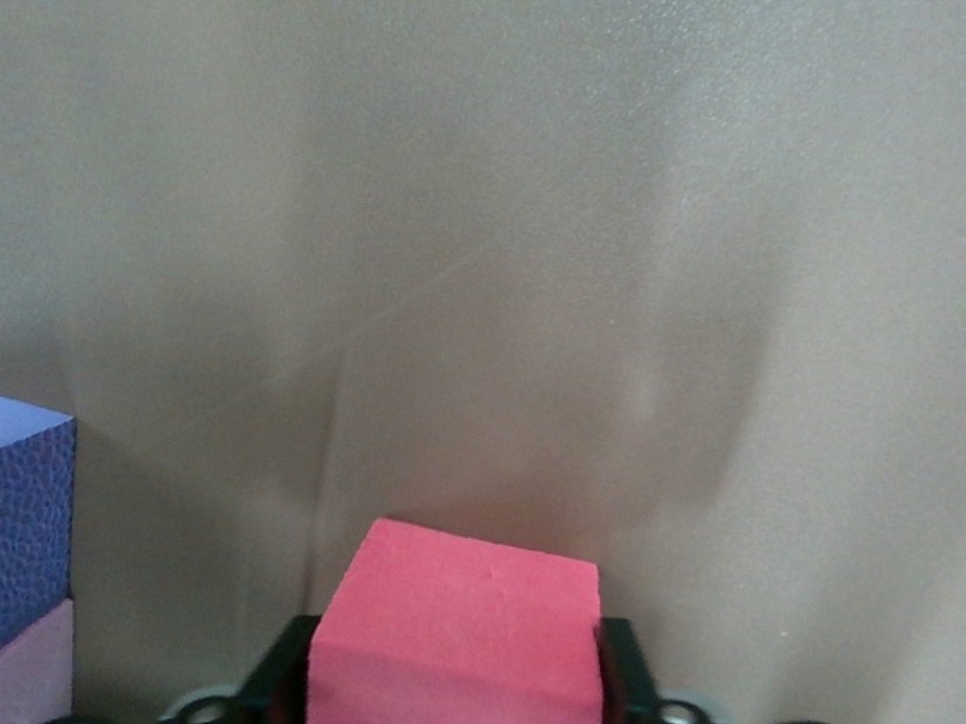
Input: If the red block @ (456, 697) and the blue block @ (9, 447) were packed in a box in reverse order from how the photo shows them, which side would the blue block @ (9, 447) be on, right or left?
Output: right
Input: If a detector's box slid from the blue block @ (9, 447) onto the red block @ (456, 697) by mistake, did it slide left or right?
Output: right
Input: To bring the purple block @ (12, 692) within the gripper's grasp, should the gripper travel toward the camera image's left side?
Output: yes
